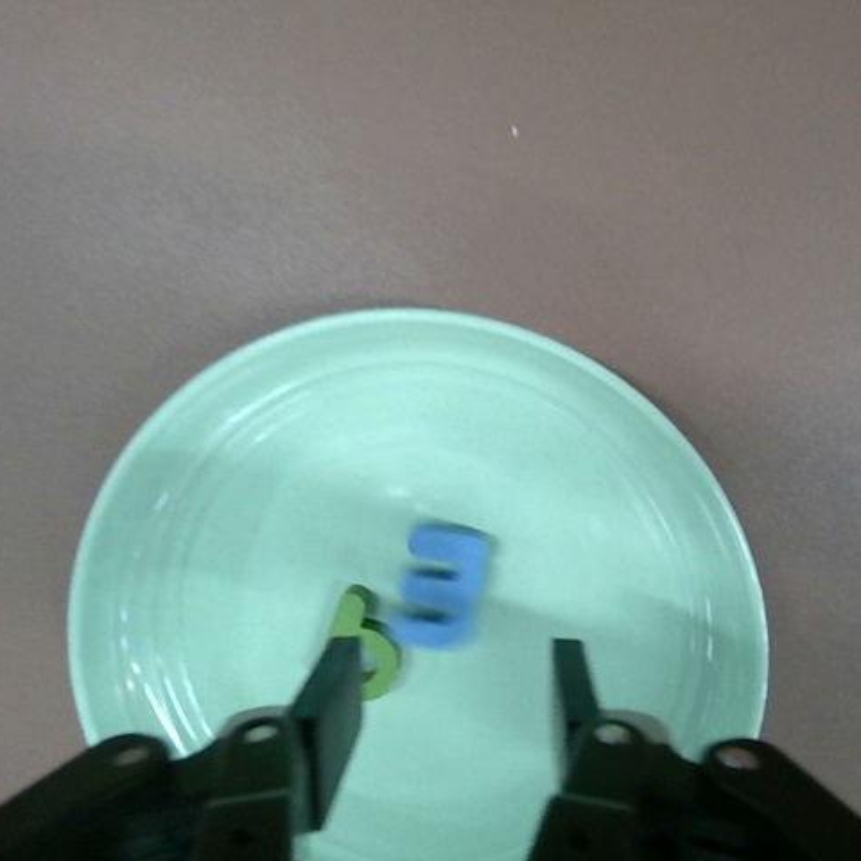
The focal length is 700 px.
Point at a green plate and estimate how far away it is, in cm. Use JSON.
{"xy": [269, 492], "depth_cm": 21.4}
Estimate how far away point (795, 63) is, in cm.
19.9
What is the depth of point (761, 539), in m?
0.217
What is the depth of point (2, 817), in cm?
9.4
